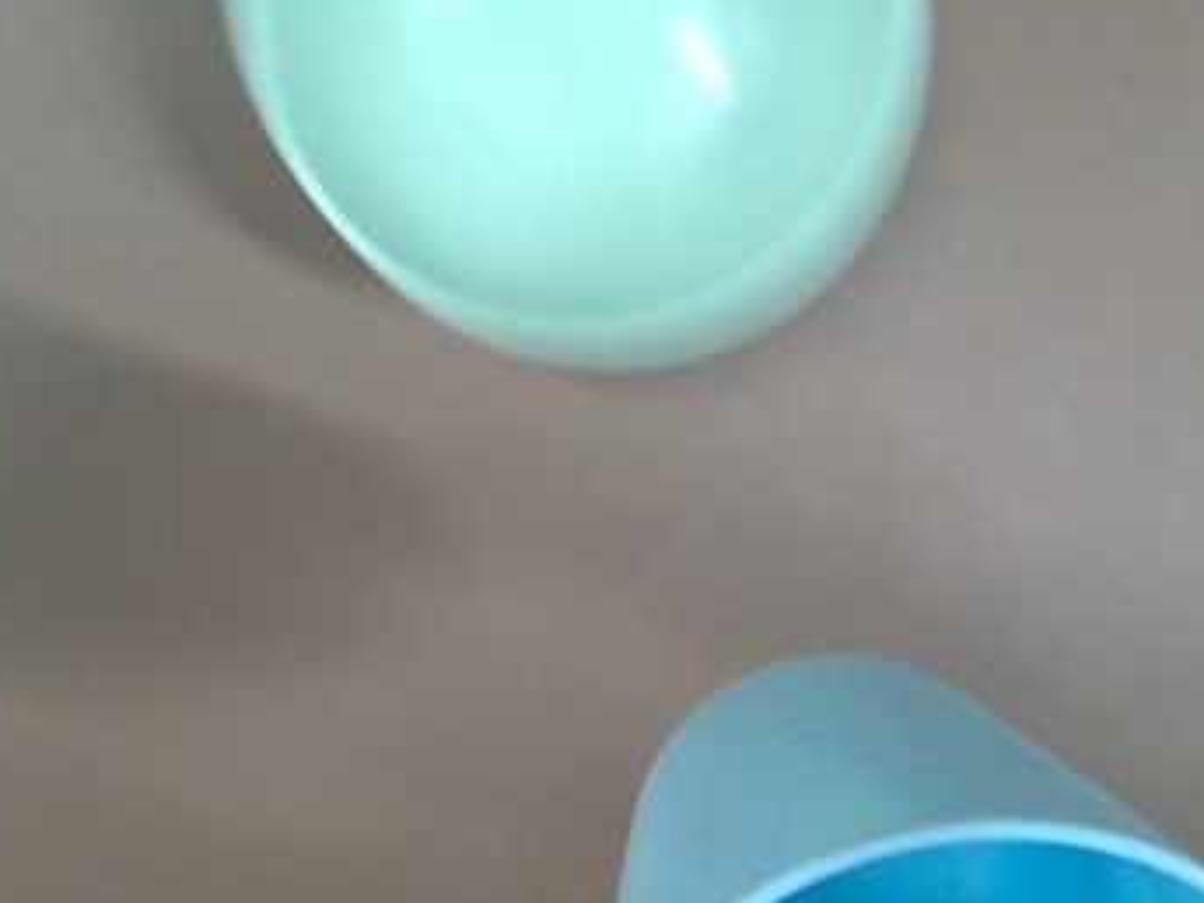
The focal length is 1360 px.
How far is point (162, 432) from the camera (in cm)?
31.1
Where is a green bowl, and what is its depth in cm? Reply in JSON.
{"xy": [575, 15], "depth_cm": 30.5}
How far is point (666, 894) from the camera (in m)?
0.140
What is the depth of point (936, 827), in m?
0.122
